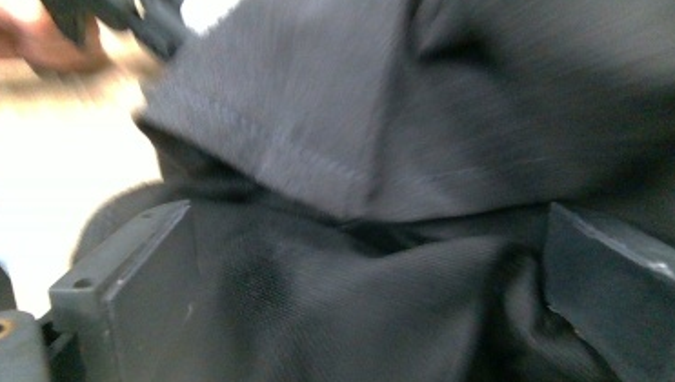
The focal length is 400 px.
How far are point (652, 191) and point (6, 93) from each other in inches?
14.27

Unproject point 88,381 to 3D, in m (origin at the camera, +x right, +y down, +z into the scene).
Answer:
(-0.040, 0.031, 0.062)

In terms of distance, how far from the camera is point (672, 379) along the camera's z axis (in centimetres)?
6.3

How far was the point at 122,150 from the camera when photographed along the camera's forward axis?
0.731ft

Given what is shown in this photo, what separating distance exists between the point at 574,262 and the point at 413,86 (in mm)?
51

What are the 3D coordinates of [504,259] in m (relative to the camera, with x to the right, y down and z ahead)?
(0.038, 0.016, 0.090)

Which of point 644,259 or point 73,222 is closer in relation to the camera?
point 644,259

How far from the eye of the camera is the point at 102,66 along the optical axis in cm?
27.3

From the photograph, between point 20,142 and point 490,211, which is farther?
point 20,142

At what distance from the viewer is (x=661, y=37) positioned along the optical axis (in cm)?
6.9

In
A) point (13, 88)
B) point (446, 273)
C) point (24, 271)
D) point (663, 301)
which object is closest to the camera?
point (663, 301)

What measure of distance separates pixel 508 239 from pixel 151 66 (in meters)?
0.260

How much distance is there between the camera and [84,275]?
65 mm

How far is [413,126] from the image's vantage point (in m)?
0.091

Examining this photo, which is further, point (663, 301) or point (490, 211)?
point (490, 211)

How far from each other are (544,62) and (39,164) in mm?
261

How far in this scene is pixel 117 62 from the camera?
0.274 m

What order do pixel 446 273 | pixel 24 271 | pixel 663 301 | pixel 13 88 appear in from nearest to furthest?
1. pixel 663 301
2. pixel 446 273
3. pixel 24 271
4. pixel 13 88

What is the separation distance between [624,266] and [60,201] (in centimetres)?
24.0

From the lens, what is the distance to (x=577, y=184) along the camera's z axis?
0.274 feet

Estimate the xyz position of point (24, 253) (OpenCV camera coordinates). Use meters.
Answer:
(-0.153, 0.031, 0.189)

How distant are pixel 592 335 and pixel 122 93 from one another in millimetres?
275

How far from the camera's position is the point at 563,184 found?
0.277 feet
